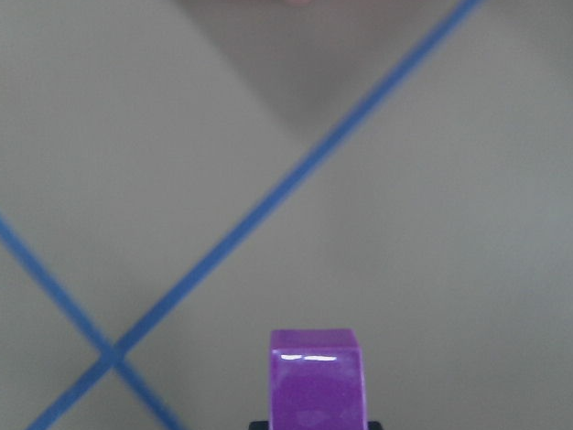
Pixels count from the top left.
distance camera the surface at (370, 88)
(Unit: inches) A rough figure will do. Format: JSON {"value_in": 11}
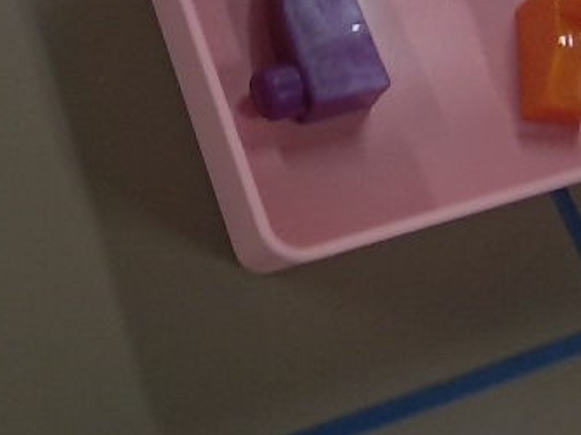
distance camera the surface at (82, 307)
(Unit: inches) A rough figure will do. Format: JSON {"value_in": 14}
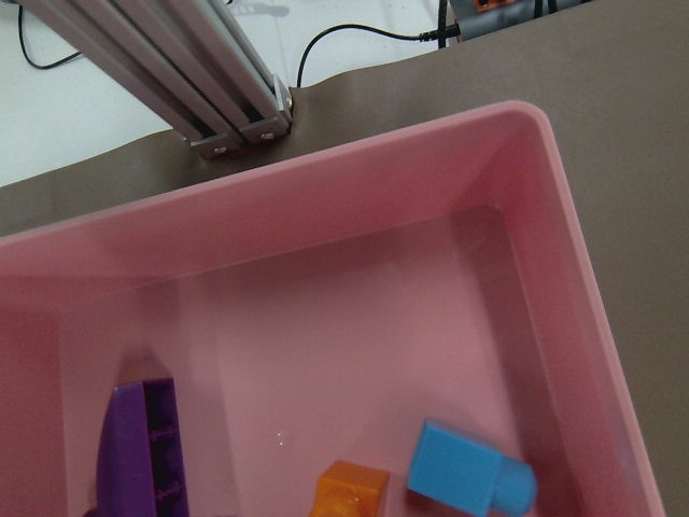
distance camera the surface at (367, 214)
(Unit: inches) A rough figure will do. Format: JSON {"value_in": 11}
